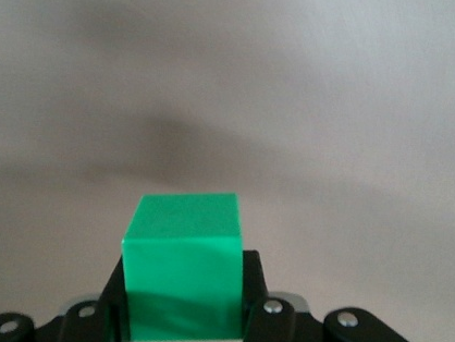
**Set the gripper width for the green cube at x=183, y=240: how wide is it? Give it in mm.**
35 millimetres

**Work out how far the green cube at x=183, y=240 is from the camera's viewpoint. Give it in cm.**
12.3 centimetres

